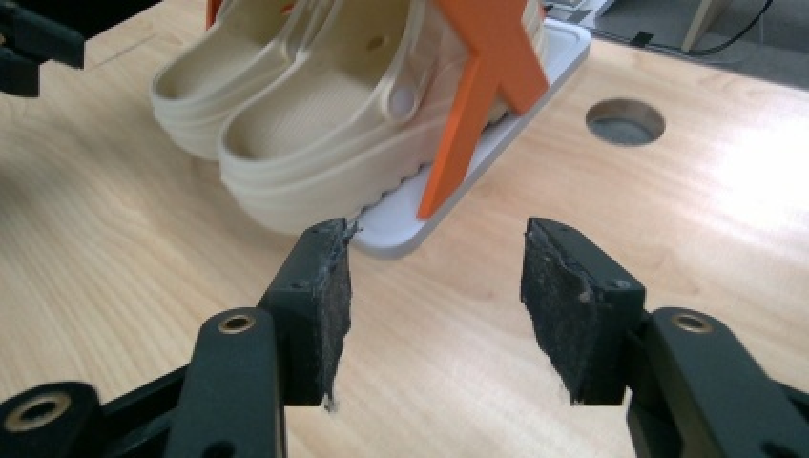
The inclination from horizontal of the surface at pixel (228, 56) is 57°.
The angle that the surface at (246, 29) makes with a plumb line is 13°.
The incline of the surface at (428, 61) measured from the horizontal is 81°.
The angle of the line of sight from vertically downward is 37°.
